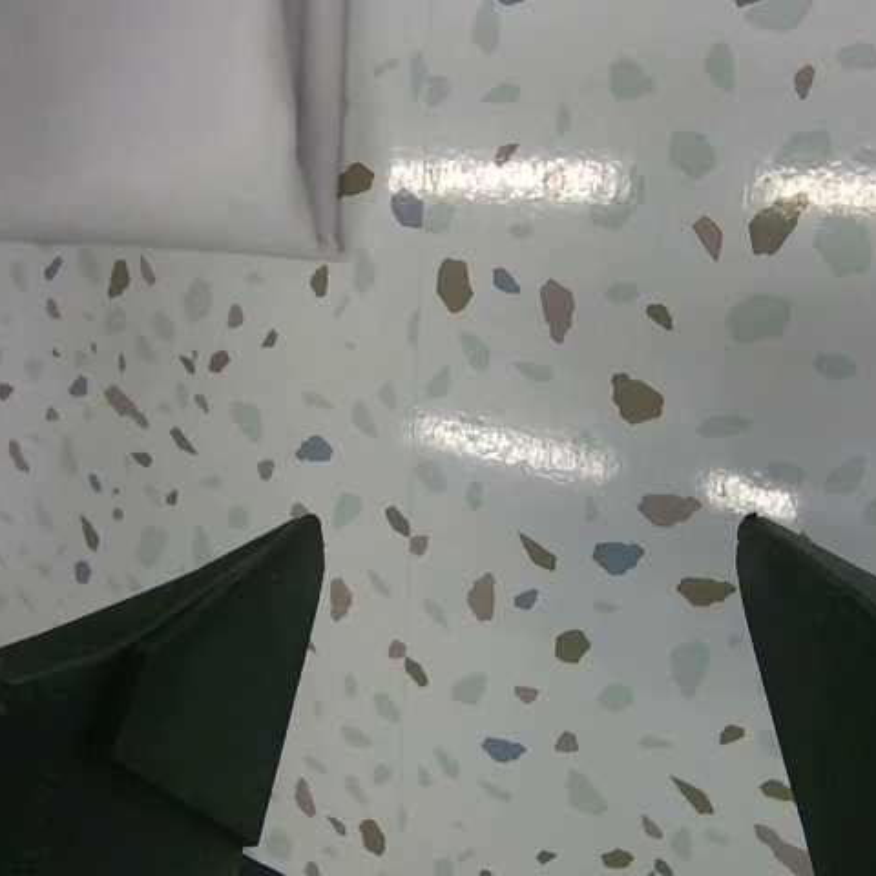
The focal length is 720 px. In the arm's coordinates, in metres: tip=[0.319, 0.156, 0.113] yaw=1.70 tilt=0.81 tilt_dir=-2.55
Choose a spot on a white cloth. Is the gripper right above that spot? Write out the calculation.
White cloth: pixel (137, 123)
Spot straight below the gripper: (657, 455)
Offset right in the image ≈ -0.188 m
Offset up in the image ≈ 0.115 m
Image right, in the arm's axes = (cos(yaw), sin(yaw)) = (cos(1.70), sin(1.70)) = (-0.129, 0.992)
Image up, in the arm's axes = (-sin(yaw), cos(yaw)) = (-0.992, -0.129)
Move = offset right × image right + offset up × image up = -0.188 × (-0.129, 0.992) + 0.115 × (-0.992, -0.129) = (-0.090, -0.201) m
Goal = tip + move = (0.319, 0.156) + (-0.090, -0.201) = (0.229, -0.045) m
Length of the move = √((-0.090)² + (-0.201)²) = 0.220 m
Lined up (within 0.02 m)? 0.220 ≥ 0.02, so no
